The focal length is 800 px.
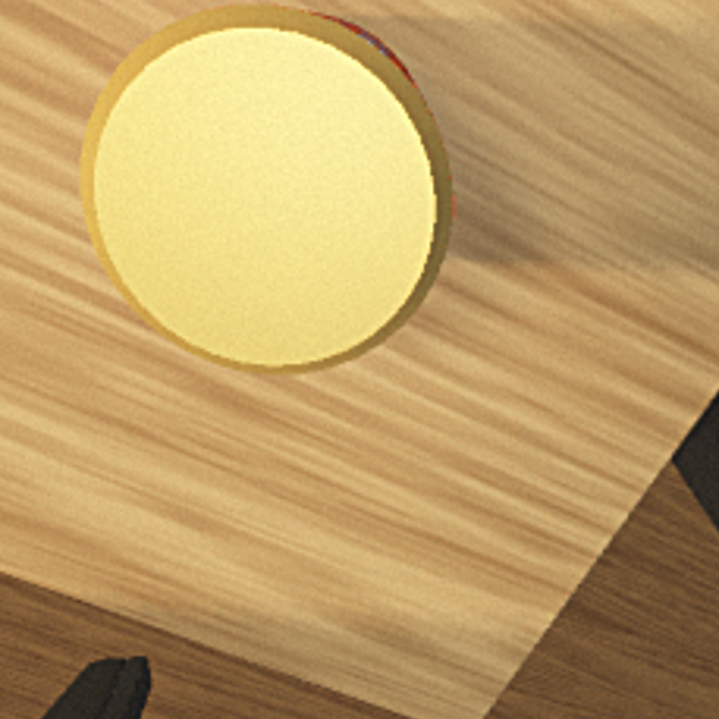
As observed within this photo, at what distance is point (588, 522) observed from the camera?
314mm

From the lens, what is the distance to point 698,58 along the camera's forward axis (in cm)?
24.9

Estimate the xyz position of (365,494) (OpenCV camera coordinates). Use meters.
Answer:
(0.003, 0.053, 0.312)

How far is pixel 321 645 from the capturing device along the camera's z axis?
341 millimetres

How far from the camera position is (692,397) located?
0.292 meters

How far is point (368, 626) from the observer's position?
336 millimetres

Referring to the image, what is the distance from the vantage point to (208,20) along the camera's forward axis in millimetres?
151

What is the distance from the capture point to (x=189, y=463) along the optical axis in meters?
0.309

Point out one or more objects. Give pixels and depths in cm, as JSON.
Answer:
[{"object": "can", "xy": [268, 189], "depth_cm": 16.0}]

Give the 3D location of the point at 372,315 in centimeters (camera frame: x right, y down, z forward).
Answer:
(0.3, -0.9, 16.9)

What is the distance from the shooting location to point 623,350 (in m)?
0.286
